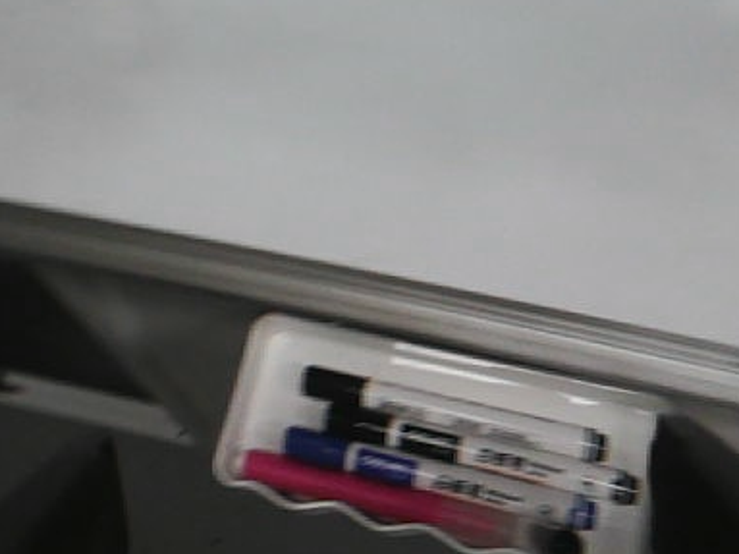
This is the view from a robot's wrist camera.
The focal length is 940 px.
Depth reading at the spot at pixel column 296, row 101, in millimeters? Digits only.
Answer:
284
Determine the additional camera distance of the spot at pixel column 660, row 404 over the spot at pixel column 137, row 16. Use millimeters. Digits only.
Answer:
142
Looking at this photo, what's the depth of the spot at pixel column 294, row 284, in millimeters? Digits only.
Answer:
307
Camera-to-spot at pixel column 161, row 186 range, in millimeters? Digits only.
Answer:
310
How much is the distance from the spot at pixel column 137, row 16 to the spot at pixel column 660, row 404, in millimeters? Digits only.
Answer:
282
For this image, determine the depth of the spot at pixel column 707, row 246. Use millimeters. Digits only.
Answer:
270
